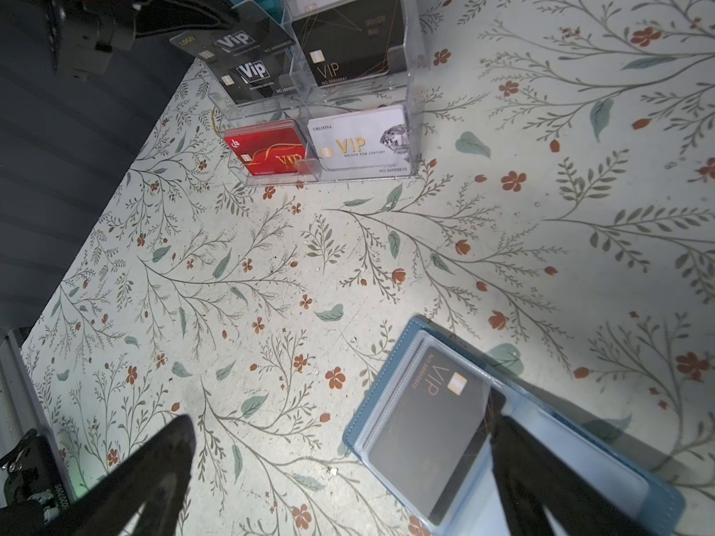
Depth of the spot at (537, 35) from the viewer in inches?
~10.2 inches
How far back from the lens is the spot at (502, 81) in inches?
~10.2 inches
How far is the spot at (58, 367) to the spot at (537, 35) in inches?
~25.6 inches
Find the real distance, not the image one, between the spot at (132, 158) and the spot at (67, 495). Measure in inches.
~17.8 inches
